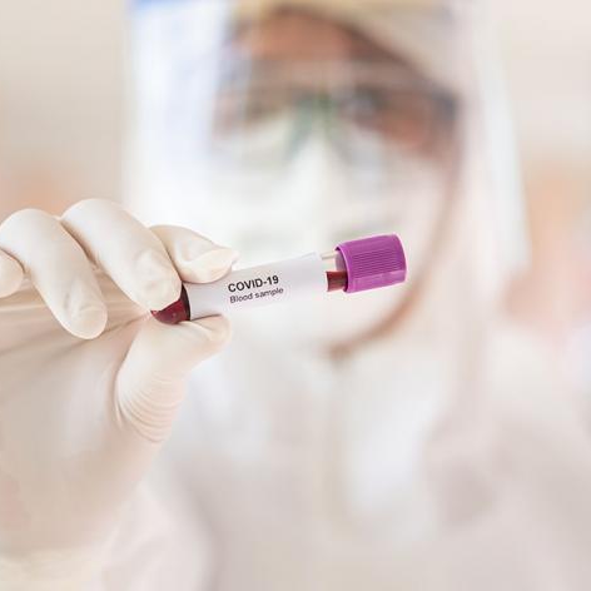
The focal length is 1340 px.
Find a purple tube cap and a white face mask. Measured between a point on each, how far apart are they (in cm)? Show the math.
Purple tube cap: pixel (373, 262), depth ≈ 47.6 cm
White face mask: pixel (321, 224), depth ≈ 69.1 cm
Offset across the image ≈ 2.6 cm
Depth offset = 69.1 - 47.6 = 21.5 cm
Distance = sqrt(offset across the image^2 + depth offset^2) = sqrt(2.6^2 + 21.5^2) = 21.7 cm
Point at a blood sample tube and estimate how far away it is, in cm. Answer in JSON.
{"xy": [294, 279], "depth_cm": 46.7}
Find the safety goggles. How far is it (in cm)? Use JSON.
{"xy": [329, 110], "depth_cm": 70.0}
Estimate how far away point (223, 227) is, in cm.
70.3
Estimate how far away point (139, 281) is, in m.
0.45
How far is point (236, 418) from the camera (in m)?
0.70
